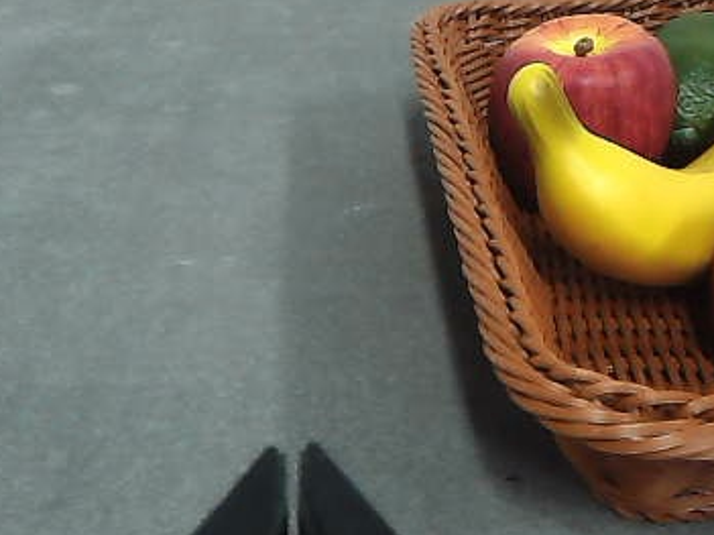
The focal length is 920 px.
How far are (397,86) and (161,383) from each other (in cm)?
26.1

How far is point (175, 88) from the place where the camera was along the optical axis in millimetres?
515

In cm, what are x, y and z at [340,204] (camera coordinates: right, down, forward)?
(-0.7, -2.8, 40.5)

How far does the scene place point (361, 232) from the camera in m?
0.39

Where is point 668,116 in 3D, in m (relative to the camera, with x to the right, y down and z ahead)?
(0.115, -0.056, 0.353)

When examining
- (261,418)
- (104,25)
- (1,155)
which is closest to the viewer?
(261,418)

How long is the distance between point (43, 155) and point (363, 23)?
0.809 feet

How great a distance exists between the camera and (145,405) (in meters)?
0.30

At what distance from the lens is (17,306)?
344 millimetres

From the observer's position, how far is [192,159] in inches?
17.40

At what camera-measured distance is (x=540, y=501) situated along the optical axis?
0.27m

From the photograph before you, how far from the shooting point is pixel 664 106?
0.35 metres

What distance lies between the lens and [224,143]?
45.6cm

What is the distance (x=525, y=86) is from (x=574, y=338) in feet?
0.29

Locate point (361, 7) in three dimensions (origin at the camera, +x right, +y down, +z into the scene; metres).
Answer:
(0.003, -0.179, 0.632)

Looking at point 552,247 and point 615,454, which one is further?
point 552,247

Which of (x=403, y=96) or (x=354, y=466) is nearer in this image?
(x=354, y=466)

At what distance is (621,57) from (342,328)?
141mm

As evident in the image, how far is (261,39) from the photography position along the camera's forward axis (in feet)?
1.91

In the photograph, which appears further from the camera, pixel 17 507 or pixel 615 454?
pixel 17 507

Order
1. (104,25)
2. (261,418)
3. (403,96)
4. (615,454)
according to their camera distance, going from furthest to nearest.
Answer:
1. (104,25)
2. (403,96)
3. (261,418)
4. (615,454)

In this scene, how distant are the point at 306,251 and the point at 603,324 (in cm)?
12.1

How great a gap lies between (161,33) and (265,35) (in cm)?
7.0
